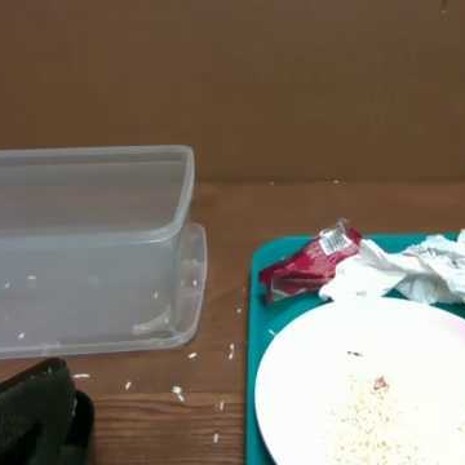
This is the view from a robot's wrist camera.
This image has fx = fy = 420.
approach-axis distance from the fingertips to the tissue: 230 mm.
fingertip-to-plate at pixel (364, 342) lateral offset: 69 mm to the right.
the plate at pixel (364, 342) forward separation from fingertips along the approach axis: 181 mm.
